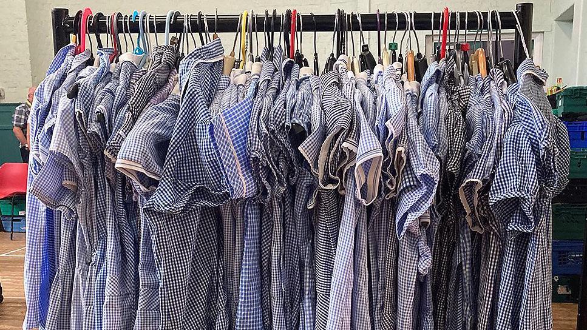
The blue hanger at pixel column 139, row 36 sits 194 cm from the camera.
